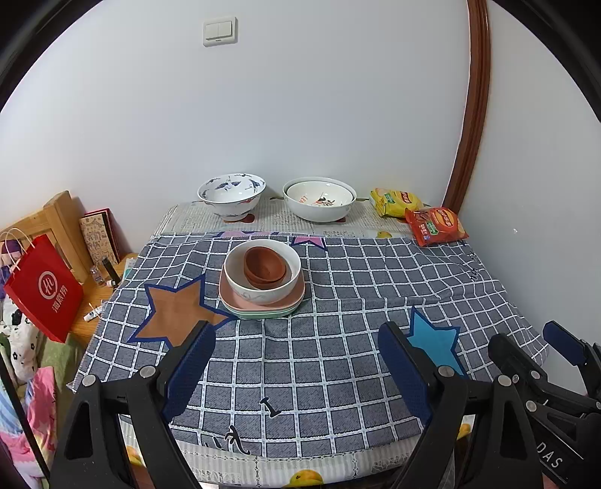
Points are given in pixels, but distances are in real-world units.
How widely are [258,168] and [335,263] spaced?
374 millimetres

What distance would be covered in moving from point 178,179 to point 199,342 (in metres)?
0.684

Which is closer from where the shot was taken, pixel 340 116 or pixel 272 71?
pixel 272 71

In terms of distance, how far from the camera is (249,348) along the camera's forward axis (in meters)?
0.323

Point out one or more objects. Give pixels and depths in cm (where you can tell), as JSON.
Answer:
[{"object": "table", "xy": [240, 457], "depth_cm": 20.3}, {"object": "blue-patterned bowl", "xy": [231, 196]}, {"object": "yellow snack bag", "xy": [394, 201], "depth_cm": 61.2}, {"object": "red snack bag", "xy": [436, 226], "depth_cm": 52.8}, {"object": "grey checked cloth", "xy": [331, 361], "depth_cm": 31.7}, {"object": "large white bowl", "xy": [319, 199], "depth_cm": 65.9}]

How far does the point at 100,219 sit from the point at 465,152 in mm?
1310

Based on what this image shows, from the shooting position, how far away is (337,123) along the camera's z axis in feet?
1.870

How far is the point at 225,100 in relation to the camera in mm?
497

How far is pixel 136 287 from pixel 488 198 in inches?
39.51

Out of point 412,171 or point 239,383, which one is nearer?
point 239,383

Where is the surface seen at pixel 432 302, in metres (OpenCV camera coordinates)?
(0.269, 0.080, 0.395)

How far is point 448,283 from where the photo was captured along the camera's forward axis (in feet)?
1.404

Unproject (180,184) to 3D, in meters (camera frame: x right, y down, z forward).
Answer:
(-0.365, -0.244, 0.631)

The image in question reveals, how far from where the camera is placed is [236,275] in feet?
1.185

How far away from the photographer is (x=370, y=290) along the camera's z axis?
16.81 inches

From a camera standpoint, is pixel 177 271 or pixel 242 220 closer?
pixel 177 271

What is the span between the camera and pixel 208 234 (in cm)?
52.5

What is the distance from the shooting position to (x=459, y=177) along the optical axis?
0.646 m
